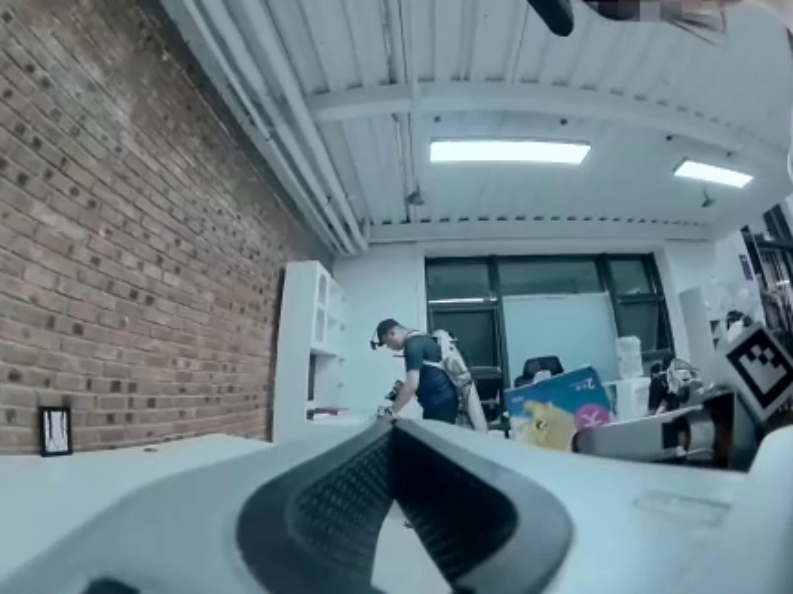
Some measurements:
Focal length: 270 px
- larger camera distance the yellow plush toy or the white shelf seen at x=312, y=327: The white shelf
